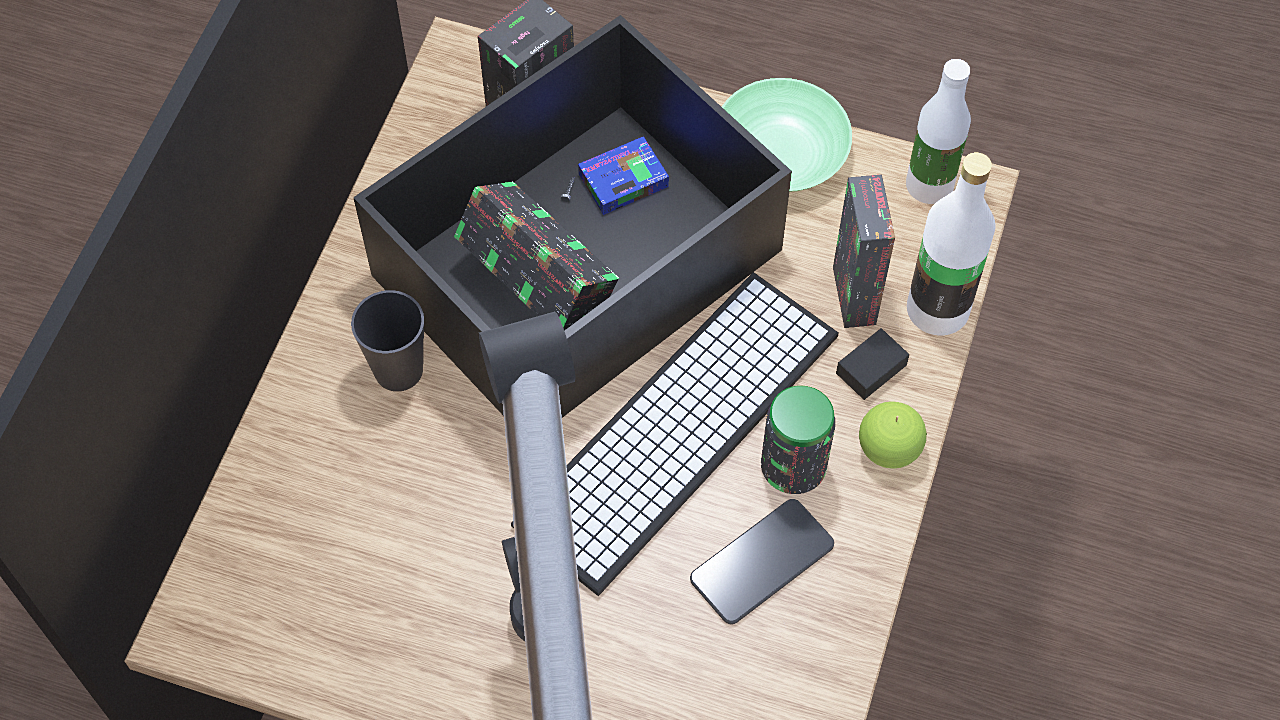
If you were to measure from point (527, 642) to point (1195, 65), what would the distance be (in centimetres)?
240.0

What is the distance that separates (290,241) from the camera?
238.4 centimetres

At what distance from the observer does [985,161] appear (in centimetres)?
202.6

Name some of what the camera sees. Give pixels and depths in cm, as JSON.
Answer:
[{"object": "box", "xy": [623, 175], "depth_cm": 234.8}, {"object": "bowl", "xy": [795, 126], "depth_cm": 241.1}]

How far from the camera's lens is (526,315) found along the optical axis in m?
2.28

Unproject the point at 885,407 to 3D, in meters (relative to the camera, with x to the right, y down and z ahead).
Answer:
(0.277, 0.054, 2.150)

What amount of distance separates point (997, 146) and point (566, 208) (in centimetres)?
122.9

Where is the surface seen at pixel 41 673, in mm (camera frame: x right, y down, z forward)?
(-900, 471, 2867)

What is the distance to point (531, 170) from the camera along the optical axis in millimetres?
2380

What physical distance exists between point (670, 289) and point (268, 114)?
0.51 meters

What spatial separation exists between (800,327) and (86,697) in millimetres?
1295

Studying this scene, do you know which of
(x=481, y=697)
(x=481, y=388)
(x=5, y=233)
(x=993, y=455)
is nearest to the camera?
(x=481, y=697)

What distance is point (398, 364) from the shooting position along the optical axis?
216.0cm

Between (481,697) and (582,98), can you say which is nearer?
(481,697)

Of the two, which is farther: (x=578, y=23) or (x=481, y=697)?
(x=578, y=23)

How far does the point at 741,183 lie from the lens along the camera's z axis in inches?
89.83

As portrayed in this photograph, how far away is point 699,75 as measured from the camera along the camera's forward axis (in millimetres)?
3409

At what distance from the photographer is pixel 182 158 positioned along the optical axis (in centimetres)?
199.9
